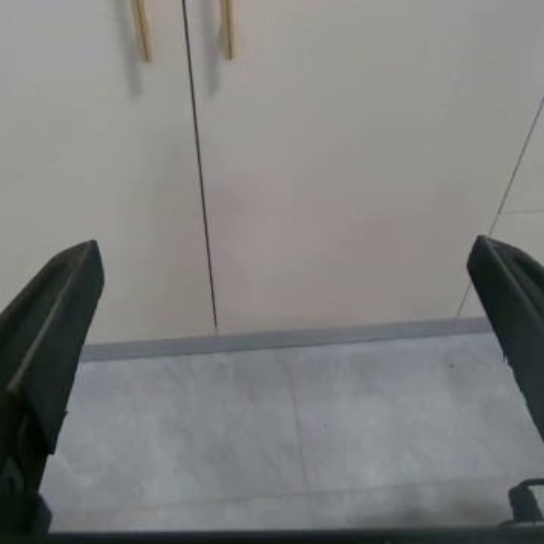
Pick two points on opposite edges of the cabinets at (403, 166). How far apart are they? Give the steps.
Real size ≈ 40.9 cm
Edges: (203, 166), (513, 166)
Size in pixels = 513 − 203 = 310 px
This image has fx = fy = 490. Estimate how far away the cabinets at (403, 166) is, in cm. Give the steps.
Distance = focal length × real size ÷ size in pixels = 490 × 40.9 ÷ 310 = 64.6 cm
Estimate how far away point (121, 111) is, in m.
0.55
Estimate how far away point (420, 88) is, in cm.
56.4
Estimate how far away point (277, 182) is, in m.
0.64
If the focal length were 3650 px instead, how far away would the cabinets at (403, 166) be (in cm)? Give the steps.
Distance = focal length × real size ÷ size in pixels = 3650 × 40.9 ÷ 310 = 481.6 cm
